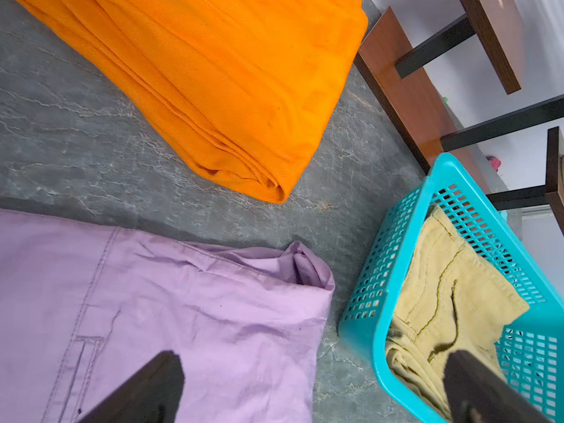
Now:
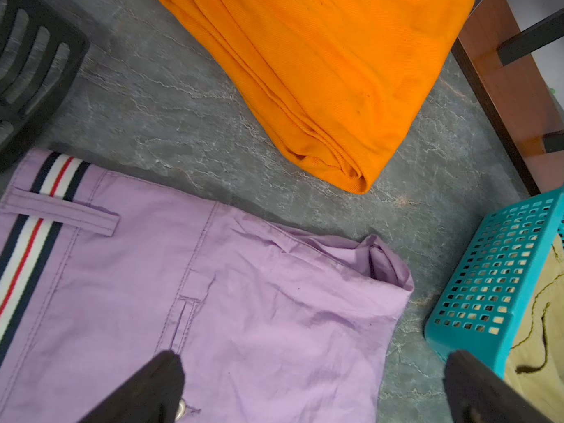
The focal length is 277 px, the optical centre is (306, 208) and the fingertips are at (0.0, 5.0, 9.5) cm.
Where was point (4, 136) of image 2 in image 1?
out of view
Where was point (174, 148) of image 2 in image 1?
[60, 173]
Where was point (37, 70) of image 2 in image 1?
out of view
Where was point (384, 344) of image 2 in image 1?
[314, 345]
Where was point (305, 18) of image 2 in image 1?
[205, 34]
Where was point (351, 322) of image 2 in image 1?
[280, 330]
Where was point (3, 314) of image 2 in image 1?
out of view
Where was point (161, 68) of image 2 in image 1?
[37, 85]
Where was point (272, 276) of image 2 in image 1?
[190, 298]
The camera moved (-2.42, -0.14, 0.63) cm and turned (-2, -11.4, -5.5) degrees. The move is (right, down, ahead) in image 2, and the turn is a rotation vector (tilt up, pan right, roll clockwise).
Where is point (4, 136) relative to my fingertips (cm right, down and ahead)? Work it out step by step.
Match in image 1: out of view, so can't triangulate
Estimated depth ≈ 17.3 cm
Right of the camera ≈ -19.0 cm
Down from the camera ≈ -4.2 cm
Offset = (right, down, depth) - fingertips = (-19.0, -4.2, 17.3) - (0.0, 5.0, 9.5) = (-19.0, -9.2, 7.8) cm
Is that point where the fingertips would close? no
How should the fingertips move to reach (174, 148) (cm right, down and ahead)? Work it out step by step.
Match in image 1: (60, 173)
Lens distortion: small
Without the rotation = (60, 173) rotated by (2, 11.4, 5.5) degrees = (148, 150)
Shift in x = 148 - 174 = -26 px
Pixels from centre = 148 - 306 = -158 px
Depth = (focal length * move right - pixels from centre * move ahead) / shift = (277 * (-2.42) - (-158) * 0.63) / (-26) = (-670.34 - (-99.54)) / (-26) = -570.8 / (-26) = 22.0 cm
Right of the camera ≈ -10.5 cm
Down from the camera ≈ -4.4 cm
Offset = (right, down, depth) - fingertips = (-10.5, -4.4, 22.0) - (0.0, 5.0, 9.5) = (-10.5, -9.4, 12.5) cm
Is that point where the fingertips would close? no
